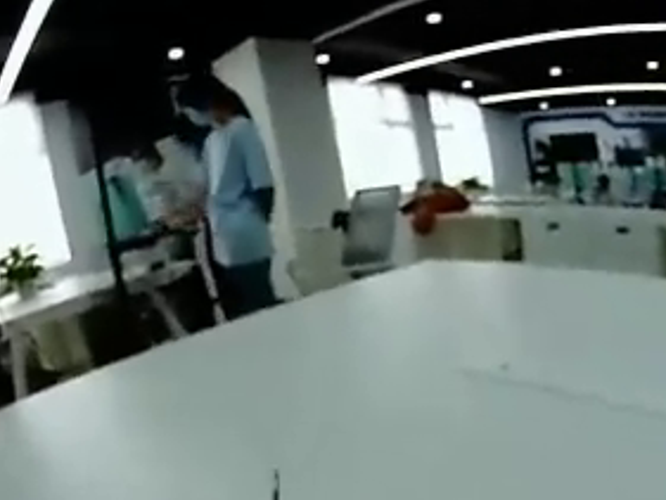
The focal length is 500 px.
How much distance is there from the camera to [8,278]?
97.17 inches

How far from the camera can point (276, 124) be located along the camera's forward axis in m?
3.88

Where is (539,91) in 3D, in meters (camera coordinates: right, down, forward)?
(2.580, -2.165, 5.799)

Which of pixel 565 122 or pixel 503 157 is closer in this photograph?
pixel 565 122

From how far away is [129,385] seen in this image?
54.4 cm

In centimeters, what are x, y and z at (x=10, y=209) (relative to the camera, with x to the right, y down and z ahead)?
(-256.6, -50.5, 351.1)

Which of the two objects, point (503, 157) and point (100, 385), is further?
point (503, 157)

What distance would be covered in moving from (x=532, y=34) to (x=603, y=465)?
5.16 m

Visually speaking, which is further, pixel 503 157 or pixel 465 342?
pixel 503 157

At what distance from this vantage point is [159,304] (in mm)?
2079

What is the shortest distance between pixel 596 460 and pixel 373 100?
5.68 m

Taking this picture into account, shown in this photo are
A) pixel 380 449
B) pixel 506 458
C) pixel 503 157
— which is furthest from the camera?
pixel 503 157

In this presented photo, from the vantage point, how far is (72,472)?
33.6cm

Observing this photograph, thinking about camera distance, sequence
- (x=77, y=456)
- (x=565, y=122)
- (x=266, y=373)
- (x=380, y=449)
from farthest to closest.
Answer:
1. (x=565, y=122)
2. (x=266, y=373)
3. (x=77, y=456)
4. (x=380, y=449)

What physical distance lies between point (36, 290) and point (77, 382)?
2373 mm

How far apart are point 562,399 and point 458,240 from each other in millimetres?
2610

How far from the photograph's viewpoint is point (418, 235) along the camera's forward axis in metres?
2.98

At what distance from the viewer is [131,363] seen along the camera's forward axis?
64.3 cm

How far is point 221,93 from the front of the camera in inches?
80.44

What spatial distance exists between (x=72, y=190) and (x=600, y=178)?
517.1 centimetres

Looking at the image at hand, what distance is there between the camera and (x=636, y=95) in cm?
510.9

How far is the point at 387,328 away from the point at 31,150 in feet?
13.39

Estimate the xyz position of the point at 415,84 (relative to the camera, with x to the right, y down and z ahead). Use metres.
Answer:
(1.058, -2.150, 6.075)
